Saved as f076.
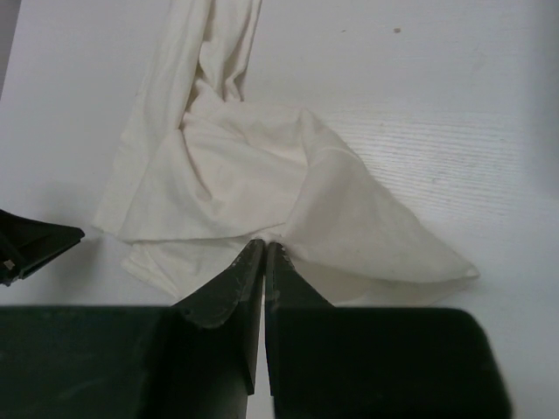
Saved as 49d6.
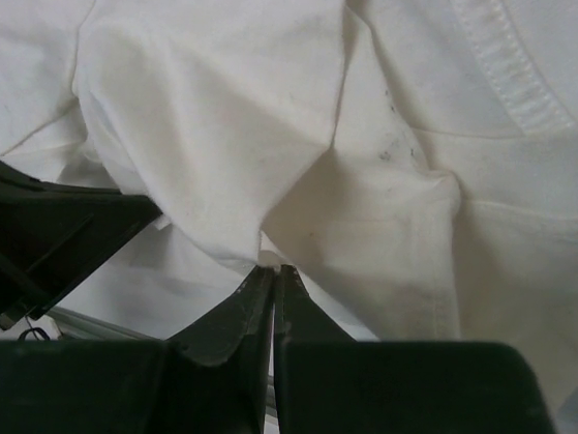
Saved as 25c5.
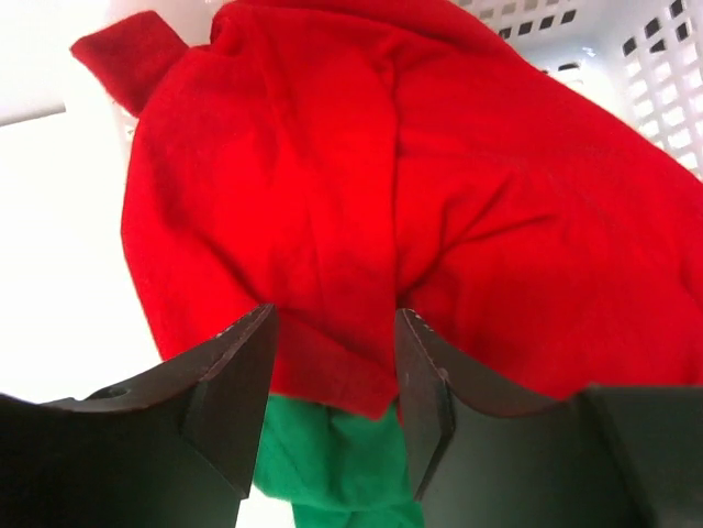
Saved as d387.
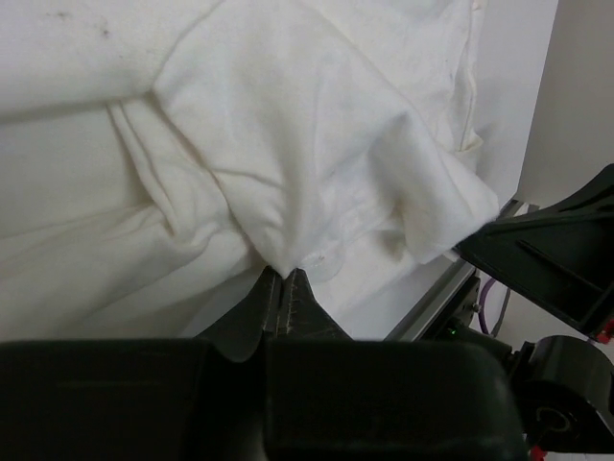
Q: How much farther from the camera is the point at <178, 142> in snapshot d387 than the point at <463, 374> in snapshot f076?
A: 7.3 cm
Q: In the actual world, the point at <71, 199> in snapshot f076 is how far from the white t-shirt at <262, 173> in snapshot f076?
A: about 33.1 cm
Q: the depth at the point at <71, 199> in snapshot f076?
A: about 52.2 cm
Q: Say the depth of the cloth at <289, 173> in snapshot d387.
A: about 12.3 cm
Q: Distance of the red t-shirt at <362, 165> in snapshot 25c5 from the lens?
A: about 15.5 cm
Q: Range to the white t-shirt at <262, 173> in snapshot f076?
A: about 38.5 cm
